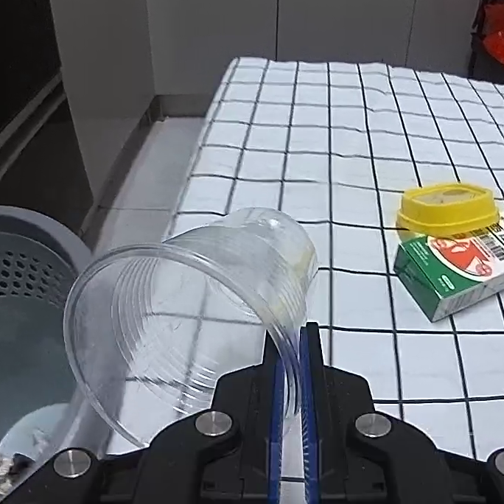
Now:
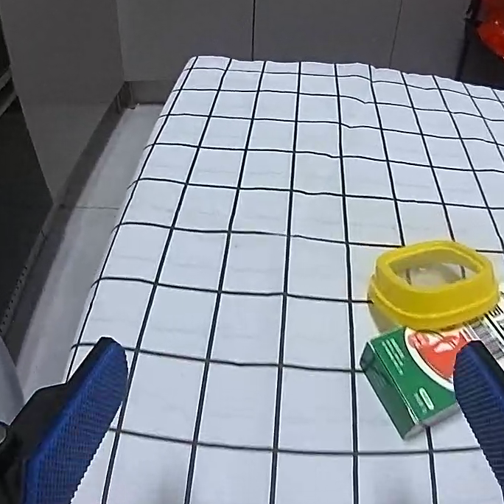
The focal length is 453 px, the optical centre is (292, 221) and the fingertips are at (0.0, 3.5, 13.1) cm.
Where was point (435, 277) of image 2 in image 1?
[449, 199]
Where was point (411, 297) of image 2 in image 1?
[430, 211]
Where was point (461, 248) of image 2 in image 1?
[468, 186]
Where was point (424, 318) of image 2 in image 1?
[441, 227]
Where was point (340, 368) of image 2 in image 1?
[378, 272]
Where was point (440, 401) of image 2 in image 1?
[459, 285]
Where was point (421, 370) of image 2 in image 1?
[442, 263]
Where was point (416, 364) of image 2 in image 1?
[438, 259]
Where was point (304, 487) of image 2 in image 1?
[356, 355]
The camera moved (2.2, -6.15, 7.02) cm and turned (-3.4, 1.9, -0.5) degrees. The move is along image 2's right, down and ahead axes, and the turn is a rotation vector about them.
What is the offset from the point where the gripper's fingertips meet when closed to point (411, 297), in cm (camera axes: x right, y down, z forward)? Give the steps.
Same point in image 1: (430, 211)
Lens distortion: small
With the camera's turn undone = (430, 211) rotated by (3.4, -1.9, 0.5) degrees = (414, 185)
Parallax in y = 185 - 297 = -112 px
Pixels from centre = 185 - 221 = -36 px
Depth = (focal length × move down - pixels from centre × move ahead) / parallax = (453 × (-6.15) - (-36) × 7.02) / (-112) = (-2785.95 - (-252.72)) / (-112) = -2533.23 / (-112) = 22.6 cm
Right of the camera ≈ 6.2 cm
Down from the camera ≈ 3.9 cm
From the fingertips = (right, down, depth) - fingertips = (6.2, 3.9, 22.6) - (0.0, 3.5, 13.1) = (6.2, 0.4, 9.5) cm
Would closing now pinch that exact spot? no
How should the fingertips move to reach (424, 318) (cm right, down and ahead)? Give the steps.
Same point in image 1: (441, 227)
Lens distortion: small
With the camera's turn undone = (441, 227) rotated by (3.4, -1.9, 0.5) degrees = (425, 201)
Parallax in y = 201 - 318 = -117 px
Pixels from centre = 201 - 221 = -20 px
Depth = (focal length × move down - pixels from centre × move ahead) / parallax = (453 × (-6.15) - (-20) × 7.02) / (-117) = (-2785.95 - (-140.4)) / (-117) = -2645.55 / (-117) = 22.6 cm
Right of the camera ≈ 6.9 cm
Down from the camera ≈ 5.1 cm
From the fingertips = (right, down, depth) - fingertips = (6.9, 5.1, 22.6) - (0.0, 3.5, 13.1) = (6.9, 1.6, 9.5) cm
Would closing now pinch that exact spot? no
